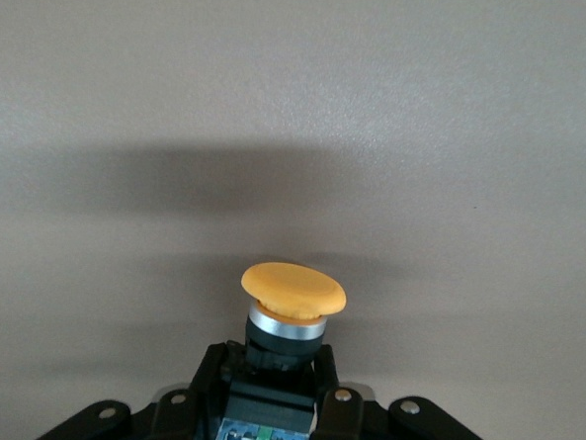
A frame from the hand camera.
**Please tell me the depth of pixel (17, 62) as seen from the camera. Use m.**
0.159 m

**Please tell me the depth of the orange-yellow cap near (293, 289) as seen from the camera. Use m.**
0.143 m

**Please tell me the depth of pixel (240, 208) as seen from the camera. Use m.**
0.170 m

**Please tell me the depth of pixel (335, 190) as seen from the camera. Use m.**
0.169 m

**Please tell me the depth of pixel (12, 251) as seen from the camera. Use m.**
0.174 m

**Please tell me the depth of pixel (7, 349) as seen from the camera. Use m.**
0.182 m

